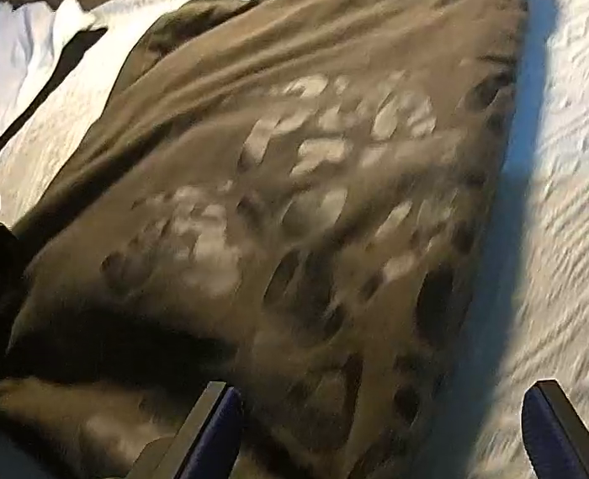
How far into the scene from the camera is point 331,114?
0.215 metres

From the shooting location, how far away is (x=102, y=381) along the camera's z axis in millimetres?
169

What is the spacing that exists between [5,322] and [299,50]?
0.201 m

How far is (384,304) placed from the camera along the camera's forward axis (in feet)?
0.467

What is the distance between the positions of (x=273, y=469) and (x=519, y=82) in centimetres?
19.4

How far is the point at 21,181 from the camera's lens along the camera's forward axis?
0.334 m

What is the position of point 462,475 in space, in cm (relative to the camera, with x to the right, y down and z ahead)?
(4.2, 6.3, 12.1)

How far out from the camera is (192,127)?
0.234 meters

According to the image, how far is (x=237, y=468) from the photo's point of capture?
0.136 m

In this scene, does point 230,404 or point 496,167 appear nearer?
point 230,404

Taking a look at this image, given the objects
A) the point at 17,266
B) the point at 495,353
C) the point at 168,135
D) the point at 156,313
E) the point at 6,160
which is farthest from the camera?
the point at 6,160

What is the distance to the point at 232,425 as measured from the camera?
10.8 cm

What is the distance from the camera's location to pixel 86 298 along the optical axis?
18.0cm

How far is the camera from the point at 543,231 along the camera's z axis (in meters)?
0.160

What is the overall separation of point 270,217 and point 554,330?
10.2cm

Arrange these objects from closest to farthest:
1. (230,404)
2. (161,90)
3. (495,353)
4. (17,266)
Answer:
1. (230,404)
2. (495,353)
3. (17,266)
4. (161,90)

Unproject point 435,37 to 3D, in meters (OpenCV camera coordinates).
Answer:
(0.066, -0.099, 0.232)

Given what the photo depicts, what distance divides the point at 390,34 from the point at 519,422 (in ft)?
0.672

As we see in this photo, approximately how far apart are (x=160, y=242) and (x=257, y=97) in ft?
0.304

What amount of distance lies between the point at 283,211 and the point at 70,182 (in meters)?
0.113

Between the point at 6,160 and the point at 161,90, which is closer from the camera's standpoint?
the point at 161,90

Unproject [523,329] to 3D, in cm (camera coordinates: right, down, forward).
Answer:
(6.7, 2.7, 14.1)

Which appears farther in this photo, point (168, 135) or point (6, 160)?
point (6, 160)
